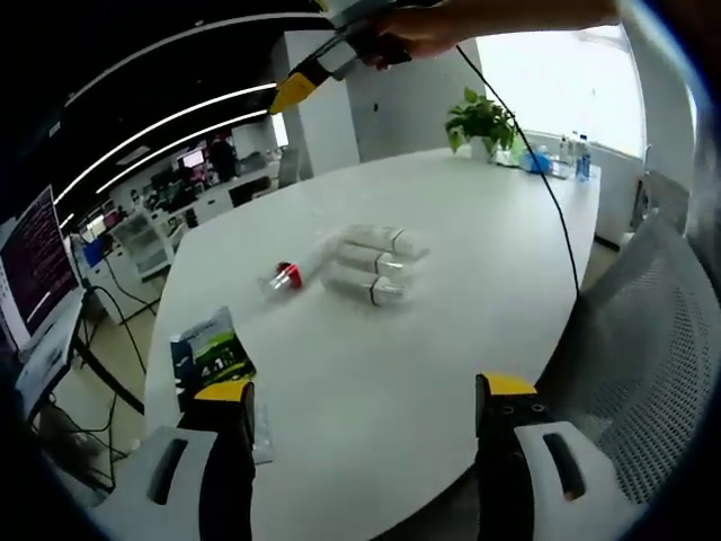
The surface at column 312, row 149: less than 110 centimetres from camera?
A. Yes B. No
B.
What depth does the camera see the surface at column 478, row 239 at?
A. 37.3 centimetres B. 75.8 centimetres
A.
distance from the surface at column 232, row 179 to the surface at column 301, row 145?
A. 102.7 centimetres B. 49.6 centimetres
A.
distance camera the surface at column 232, row 179
A. 266.9 centimetres B. 134.2 centimetres
A.
Say the depth of the surface at column 304, row 296.
A. 101.2 centimetres B. 57.1 centimetres C. 18.1 centimetres D. 32.2 centimetres
D.
How much distance separates the camera from the surface at column 301, row 145?
A. 262.5 centimetres B. 86.1 centimetres C. 150.4 centimetres
A.
The surface at column 241, row 216 vs the surface at column 278, row 313: is the first one nearer the camera?
A. Yes B. No
B.
